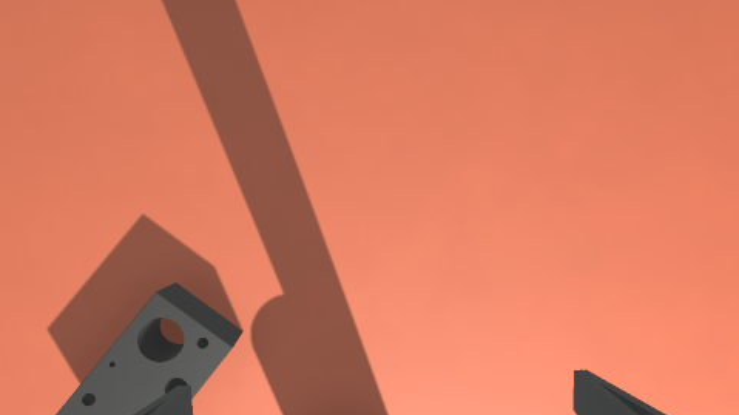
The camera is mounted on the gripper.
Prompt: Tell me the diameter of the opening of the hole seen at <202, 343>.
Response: 1 cm

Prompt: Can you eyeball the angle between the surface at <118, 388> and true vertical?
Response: 90 deg

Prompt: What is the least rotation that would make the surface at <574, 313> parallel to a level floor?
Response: 0 deg

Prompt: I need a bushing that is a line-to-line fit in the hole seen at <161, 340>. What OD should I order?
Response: 3 cm

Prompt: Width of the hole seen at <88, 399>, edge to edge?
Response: 1 cm

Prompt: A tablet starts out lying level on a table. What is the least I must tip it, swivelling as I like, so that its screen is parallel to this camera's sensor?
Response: 6 deg

